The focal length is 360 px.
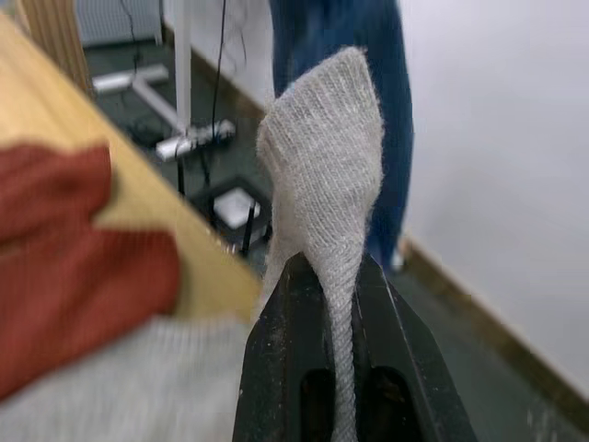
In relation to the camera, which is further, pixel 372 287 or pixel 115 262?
pixel 115 262

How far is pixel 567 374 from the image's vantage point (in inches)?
33.75

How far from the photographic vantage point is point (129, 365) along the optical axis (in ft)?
0.601

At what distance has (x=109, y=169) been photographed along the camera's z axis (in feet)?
0.835

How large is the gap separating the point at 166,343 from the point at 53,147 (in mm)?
184

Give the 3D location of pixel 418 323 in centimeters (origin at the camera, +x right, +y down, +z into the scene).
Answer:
(2.3, 1.9, 6.6)

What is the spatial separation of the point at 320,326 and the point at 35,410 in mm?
173

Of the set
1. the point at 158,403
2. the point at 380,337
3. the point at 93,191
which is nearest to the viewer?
the point at 380,337

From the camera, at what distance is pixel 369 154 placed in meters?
0.078

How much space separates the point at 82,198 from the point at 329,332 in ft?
0.775

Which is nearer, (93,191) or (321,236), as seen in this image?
(321,236)

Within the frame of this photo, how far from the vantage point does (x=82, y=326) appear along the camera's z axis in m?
0.191

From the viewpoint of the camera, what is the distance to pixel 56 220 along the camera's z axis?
9.04 inches

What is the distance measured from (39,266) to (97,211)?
0.166 ft

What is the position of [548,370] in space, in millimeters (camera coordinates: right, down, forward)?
(636, 380, 891)

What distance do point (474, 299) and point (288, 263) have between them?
105.0 cm

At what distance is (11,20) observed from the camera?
41.4 cm

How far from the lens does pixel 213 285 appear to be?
230 millimetres

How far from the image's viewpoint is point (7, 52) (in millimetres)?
351

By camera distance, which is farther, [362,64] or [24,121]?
[24,121]

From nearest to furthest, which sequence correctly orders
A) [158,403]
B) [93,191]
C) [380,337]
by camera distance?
1. [380,337]
2. [158,403]
3. [93,191]

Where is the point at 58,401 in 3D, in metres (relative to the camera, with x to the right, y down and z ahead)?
(-0.111, 0.085, 0.166)
